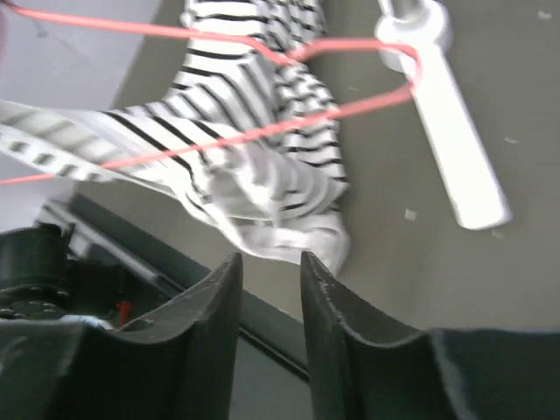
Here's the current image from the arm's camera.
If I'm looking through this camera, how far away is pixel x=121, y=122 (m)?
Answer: 0.256 m
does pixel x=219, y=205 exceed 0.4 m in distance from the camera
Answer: no
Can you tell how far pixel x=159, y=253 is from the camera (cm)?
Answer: 42.8 cm
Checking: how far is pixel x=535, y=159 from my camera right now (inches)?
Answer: 9.4 in
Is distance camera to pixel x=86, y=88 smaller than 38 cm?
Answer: no
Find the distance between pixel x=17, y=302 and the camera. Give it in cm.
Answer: 31.1 cm
